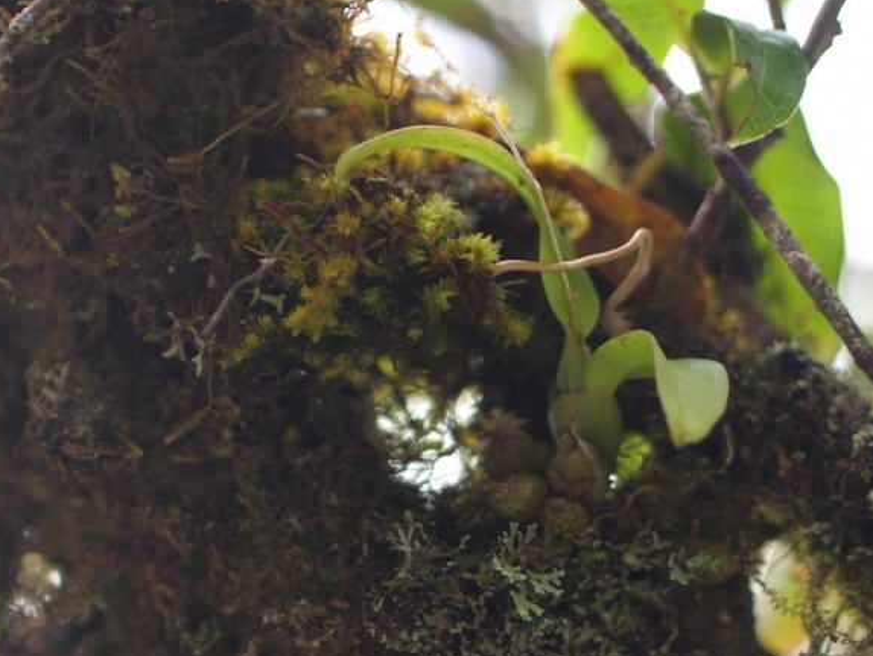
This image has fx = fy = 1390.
Given 0.1 m, is the small green leaf at (520, 178) nearer the camera than that?
no
how far away is the epiphyte plant at (581, 309) from the camera in this shot
0.322 m
Please report the distance between the lens and the spot at (47, 151).
0.331 m
Now find how far the epiphyte plant at (581, 309) is from the small green leaf at (520, 178).
0.034 m
The spot at (568, 562): less than 0.1 m from camera?
no
Find the distance between the spot at (47, 151) and the spot at (292, 487).
0.099 m
